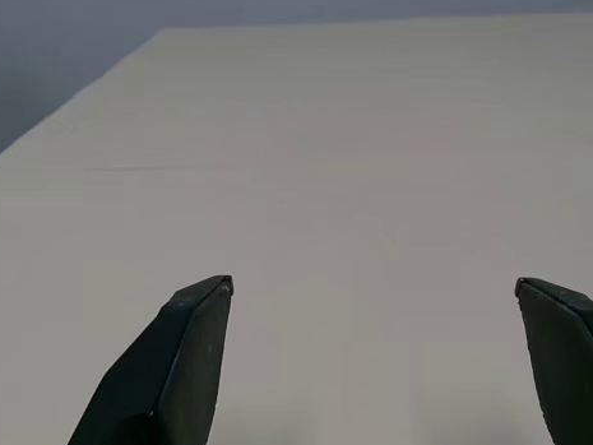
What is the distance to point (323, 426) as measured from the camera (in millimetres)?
186

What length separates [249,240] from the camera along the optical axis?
0.31 meters

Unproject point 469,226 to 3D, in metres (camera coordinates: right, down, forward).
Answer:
(0.106, 0.003, 0.301)

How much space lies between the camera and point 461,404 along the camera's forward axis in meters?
0.19

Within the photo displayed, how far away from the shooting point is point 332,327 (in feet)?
0.77

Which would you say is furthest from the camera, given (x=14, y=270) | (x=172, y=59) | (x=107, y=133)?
(x=172, y=59)

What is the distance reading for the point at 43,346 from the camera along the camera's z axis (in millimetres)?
237

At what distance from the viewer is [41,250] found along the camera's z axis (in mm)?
313

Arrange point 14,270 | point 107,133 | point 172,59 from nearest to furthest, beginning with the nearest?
point 14,270 → point 107,133 → point 172,59

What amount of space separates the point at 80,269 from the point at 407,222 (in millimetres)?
194

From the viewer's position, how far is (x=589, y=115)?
0.45 meters

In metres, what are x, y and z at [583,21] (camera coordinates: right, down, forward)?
(0.453, -0.319, 0.776)

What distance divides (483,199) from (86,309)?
249 mm

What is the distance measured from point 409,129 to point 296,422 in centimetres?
31.8

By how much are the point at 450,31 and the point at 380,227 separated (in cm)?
58.3

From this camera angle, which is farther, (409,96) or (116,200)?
(409,96)

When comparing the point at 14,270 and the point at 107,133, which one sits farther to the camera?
the point at 107,133

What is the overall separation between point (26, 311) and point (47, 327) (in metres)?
0.02

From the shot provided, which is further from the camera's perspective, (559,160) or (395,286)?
(559,160)

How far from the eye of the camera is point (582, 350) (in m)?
0.09

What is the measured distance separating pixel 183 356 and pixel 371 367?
0.461 feet

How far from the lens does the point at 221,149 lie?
434 millimetres

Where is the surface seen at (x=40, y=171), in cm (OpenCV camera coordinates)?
(-20.7, -4.1, 42.1)
